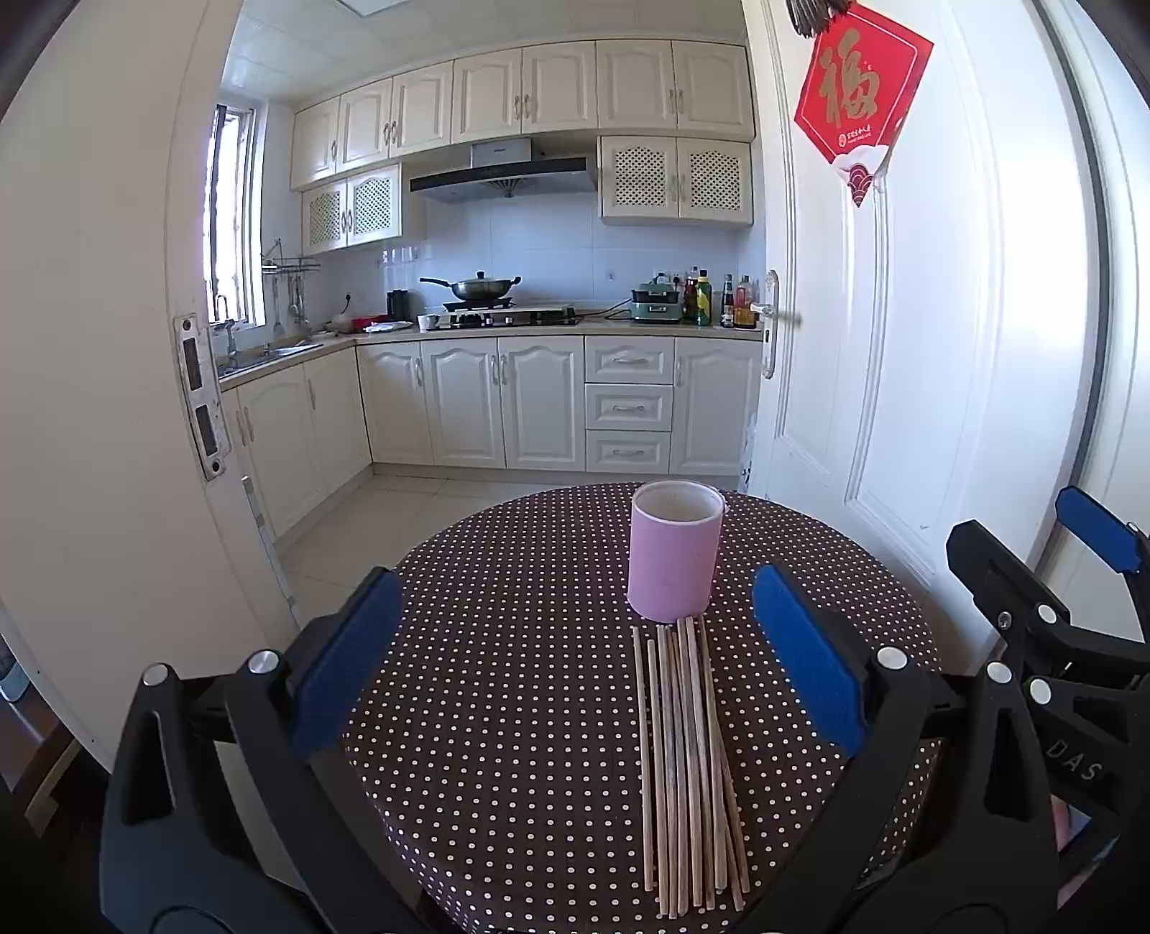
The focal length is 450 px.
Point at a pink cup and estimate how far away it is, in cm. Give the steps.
Position in the image: (673, 572)
Endpoints: (629, 549), (717, 554)
Apparent size = √((717 − 629)² + (554 − 549)²) = 88 px
Actual size ≈ 7.1 cm
Distance from the camera = focal length × actual size ÷ apparent size = 450 × 7.1 ÷ 88 = 36.3 cm
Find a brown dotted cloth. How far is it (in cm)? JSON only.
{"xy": [493, 741], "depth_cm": 24.8}
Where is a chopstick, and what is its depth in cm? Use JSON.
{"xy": [640, 689], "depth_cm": 28.6}
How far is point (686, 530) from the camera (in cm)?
32.6
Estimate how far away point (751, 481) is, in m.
1.048
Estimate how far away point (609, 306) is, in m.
2.385
